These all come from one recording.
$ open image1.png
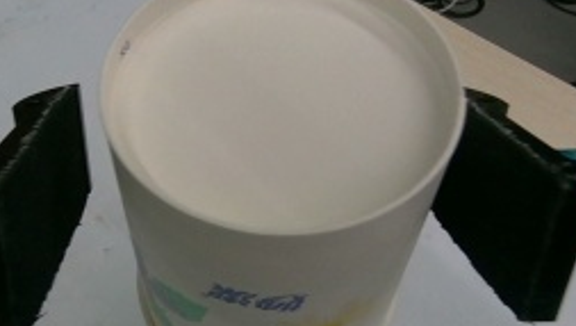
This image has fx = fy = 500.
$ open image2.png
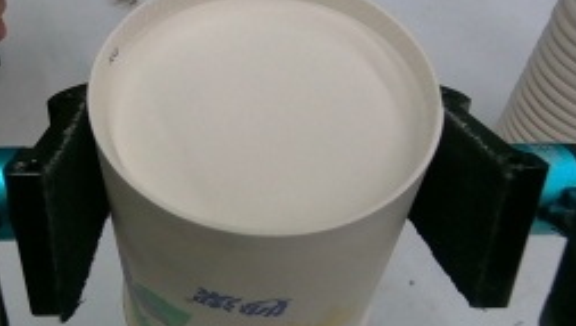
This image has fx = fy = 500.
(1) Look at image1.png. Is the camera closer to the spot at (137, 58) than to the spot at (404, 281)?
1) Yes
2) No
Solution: 1
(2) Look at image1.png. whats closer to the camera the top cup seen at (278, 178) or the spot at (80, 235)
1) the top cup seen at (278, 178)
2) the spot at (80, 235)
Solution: 1
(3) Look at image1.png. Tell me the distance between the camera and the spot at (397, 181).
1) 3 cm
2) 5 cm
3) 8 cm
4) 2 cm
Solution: 3
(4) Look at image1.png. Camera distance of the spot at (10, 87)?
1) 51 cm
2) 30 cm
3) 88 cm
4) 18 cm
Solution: 2
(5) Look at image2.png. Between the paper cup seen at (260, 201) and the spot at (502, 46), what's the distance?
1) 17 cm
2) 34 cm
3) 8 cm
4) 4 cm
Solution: 2
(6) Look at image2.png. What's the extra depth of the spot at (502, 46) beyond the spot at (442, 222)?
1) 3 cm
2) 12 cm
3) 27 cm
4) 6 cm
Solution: 3
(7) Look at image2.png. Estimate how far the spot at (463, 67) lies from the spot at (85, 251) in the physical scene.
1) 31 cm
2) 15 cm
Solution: 1
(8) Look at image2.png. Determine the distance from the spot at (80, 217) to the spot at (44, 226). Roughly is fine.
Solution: 1 cm
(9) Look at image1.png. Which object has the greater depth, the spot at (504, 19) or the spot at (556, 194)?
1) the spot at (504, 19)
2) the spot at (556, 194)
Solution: 1
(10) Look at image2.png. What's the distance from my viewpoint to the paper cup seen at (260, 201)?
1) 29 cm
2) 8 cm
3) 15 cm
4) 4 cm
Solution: 2
